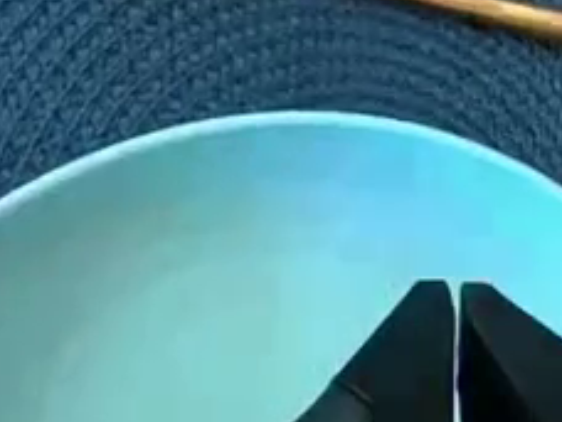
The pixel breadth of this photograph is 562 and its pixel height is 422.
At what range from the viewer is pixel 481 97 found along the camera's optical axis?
0.198m

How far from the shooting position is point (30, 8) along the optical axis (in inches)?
6.77

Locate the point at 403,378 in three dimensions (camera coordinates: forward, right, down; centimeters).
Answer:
(7.4, 1.2, 1.6)

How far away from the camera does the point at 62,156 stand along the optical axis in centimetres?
16.7

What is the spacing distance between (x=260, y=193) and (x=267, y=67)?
0.030 meters

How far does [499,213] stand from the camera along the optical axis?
0.181 meters

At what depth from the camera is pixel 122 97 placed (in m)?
0.173

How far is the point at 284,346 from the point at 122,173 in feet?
0.167

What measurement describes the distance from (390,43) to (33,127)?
85mm

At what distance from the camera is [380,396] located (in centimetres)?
7.1

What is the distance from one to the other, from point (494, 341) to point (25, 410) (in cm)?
10.8

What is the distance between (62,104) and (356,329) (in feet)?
0.261

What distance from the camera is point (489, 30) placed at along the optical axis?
20.3 centimetres

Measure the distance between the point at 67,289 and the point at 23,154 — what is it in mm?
28

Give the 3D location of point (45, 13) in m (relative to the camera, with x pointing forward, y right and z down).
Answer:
(0.173, -0.049, -0.042)

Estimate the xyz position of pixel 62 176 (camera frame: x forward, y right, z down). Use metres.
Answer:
(0.163, -0.042, -0.007)

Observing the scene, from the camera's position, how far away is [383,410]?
2.69 inches

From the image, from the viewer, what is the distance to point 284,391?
0.578 feet
